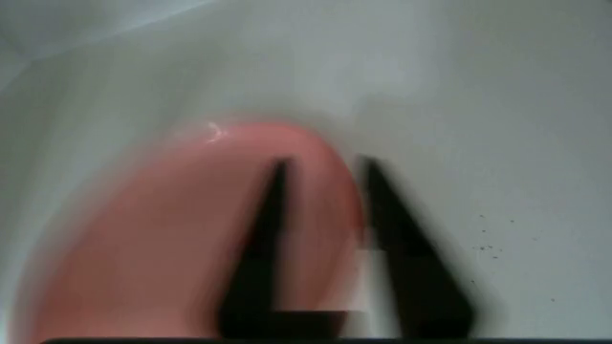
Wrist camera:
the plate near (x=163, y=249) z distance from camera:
17.4 centimeters
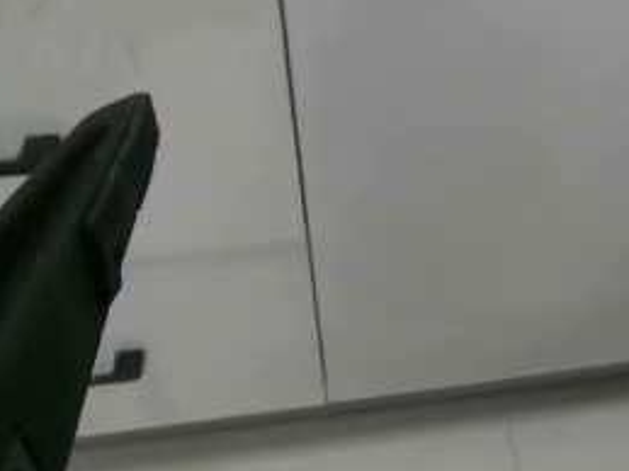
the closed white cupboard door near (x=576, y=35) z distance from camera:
44.5 centimeters
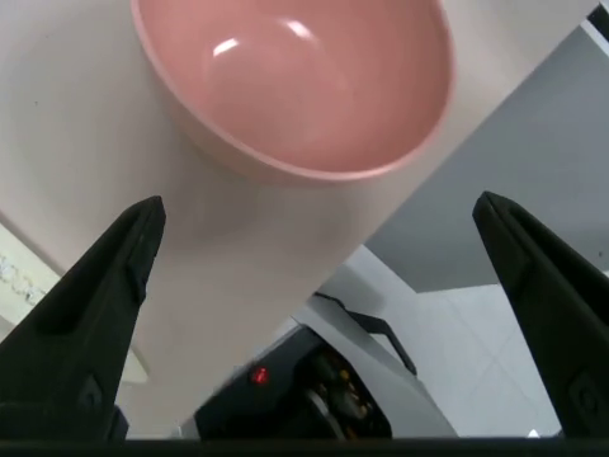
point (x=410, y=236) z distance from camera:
89.5 centimeters
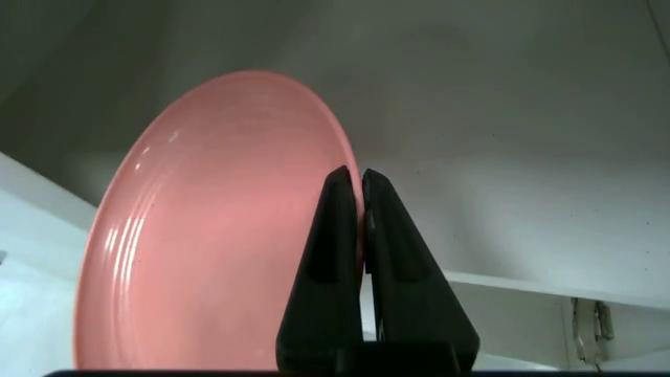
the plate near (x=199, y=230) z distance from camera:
16.5 centimeters
